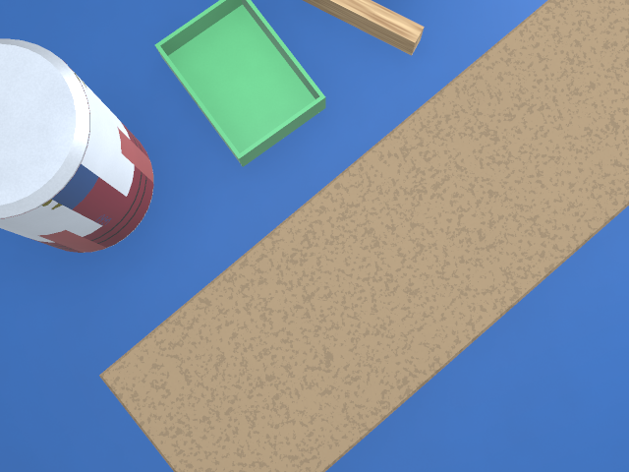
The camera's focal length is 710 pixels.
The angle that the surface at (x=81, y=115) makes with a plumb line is 46 deg.
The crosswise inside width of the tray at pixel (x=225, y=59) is 52 mm.
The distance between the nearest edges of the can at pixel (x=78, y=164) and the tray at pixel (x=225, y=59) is 37 mm.
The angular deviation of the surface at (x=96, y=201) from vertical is 0 deg.
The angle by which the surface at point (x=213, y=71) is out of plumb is 90 deg.
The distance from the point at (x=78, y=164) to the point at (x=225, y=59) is 141 mm.
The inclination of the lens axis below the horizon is 81 deg.
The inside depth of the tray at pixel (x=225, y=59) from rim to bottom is 15 mm.
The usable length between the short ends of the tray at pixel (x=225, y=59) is 74 mm.
